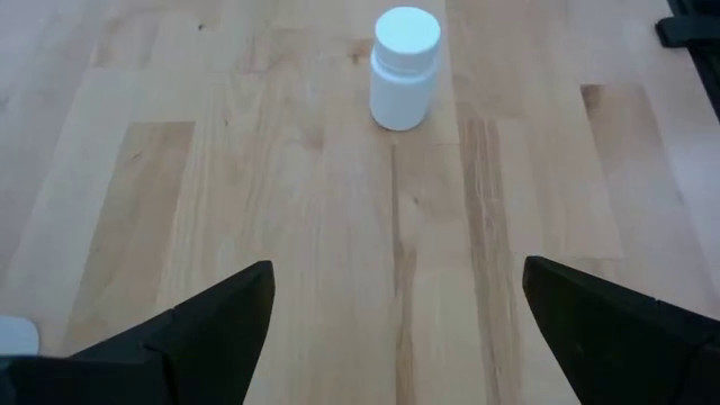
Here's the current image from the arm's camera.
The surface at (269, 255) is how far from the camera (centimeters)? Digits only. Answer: 22.1
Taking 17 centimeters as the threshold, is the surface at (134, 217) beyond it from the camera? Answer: Yes.
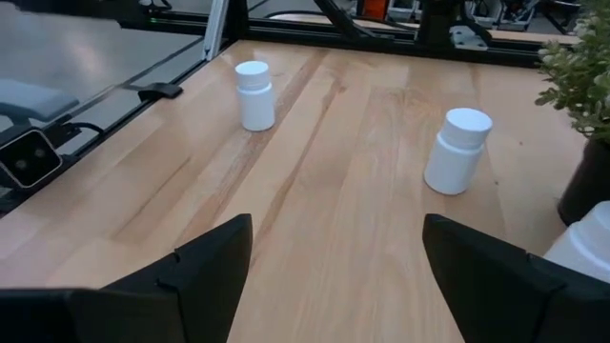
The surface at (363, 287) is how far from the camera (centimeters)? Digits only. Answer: 21.9
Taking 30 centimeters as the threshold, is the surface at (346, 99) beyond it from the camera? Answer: Yes.
